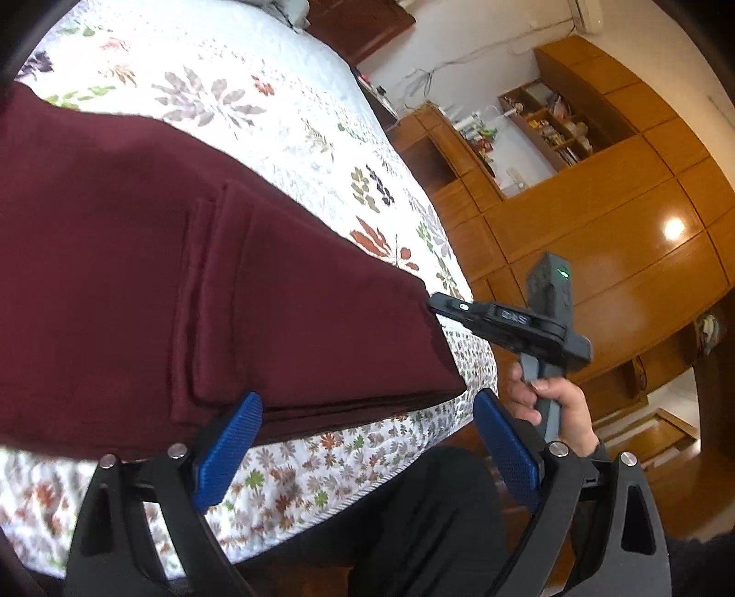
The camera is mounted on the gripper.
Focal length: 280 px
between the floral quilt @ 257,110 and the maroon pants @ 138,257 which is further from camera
The floral quilt.
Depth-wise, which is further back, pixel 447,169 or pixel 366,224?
Pixel 447,169.
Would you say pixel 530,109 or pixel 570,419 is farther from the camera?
Pixel 530,109.
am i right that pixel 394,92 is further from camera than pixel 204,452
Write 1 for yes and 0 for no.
1
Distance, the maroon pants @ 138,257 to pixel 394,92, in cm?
Roughly 236.0 centimetres.
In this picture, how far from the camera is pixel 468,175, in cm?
Roughly 163.5 centimetres.
